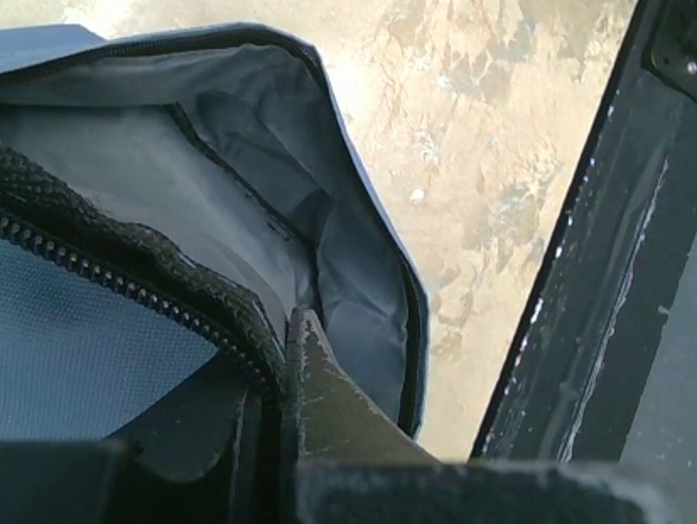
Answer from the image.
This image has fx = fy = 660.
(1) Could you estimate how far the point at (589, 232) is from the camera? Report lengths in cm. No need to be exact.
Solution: roughly 47 cm
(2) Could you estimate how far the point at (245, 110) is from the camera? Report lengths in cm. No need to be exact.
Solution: roughly 33 cm
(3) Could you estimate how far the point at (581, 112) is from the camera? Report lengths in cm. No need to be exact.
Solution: roughly 47 cm
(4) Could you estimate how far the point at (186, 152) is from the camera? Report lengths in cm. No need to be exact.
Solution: roughly 34 cm
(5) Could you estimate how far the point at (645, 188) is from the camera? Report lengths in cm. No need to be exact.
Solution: roughly 49 cm
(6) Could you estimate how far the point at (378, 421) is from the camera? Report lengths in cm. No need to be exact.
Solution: roughly 9 cm
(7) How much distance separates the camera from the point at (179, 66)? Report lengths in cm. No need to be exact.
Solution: roughly 29 cm
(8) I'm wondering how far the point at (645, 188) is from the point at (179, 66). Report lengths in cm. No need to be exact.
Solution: roughly 36 cm
